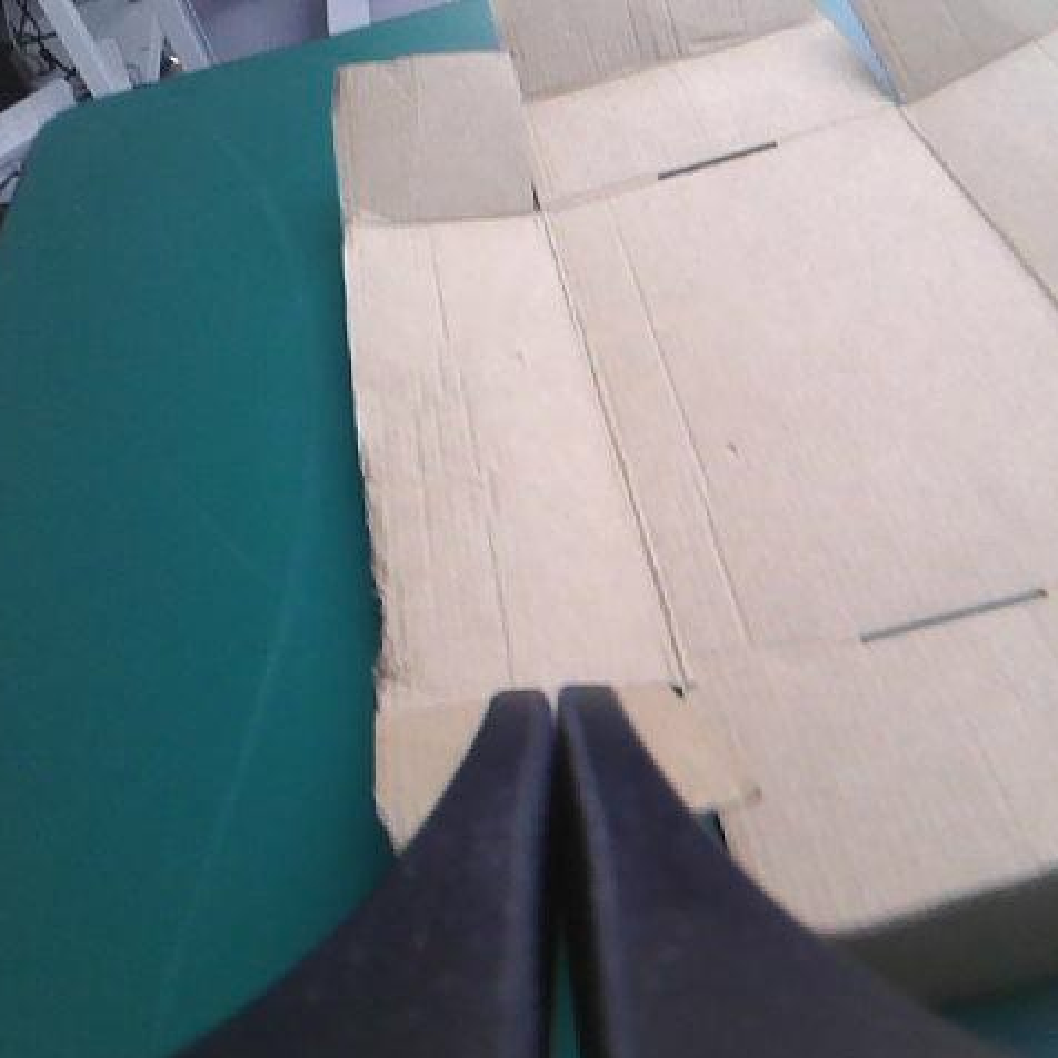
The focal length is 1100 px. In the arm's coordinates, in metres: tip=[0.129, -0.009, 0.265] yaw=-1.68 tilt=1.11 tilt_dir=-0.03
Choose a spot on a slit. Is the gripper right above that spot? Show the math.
Slit: pixel (1036, 594)
Spot straight below the gripper: below the image
Gap right in the image ≈ 0.123 m
Gap up in the image ≈ 0.148 m
Image right, in the arm's axes = (cos(yaw), sin(yaw)) = (cos(-1.68), sin(-1.68)) = (-0.109, -0.994)
Image up, in the arm's axes = (-sin(yaw), cos(yaw)) = (0.994, -0.109)
Move = gap right × image right + gap up × image up = 0.123 × (-0.109, -0.994) + 0.148 × (0.994, -0.109) = (0.134, -0.138) m
Target = tip + move = (0.129, -0.009) + (0.134, -0.138) = (0.263, -0.147) m
Distance to move = √(0.134² + (-0.138)²) = 0.192 m
Lined up (within 0.02 m)? 0.192 ≥ 0.02, so no
